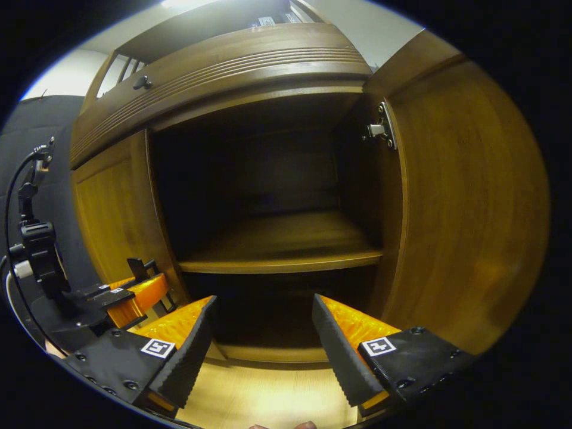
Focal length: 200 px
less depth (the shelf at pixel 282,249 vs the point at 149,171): point at 149,171
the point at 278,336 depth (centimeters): 23.0
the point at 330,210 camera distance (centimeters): 31.7
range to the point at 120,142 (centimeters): 10.8
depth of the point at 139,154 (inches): 4.4
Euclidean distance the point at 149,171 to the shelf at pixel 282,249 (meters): 0.140
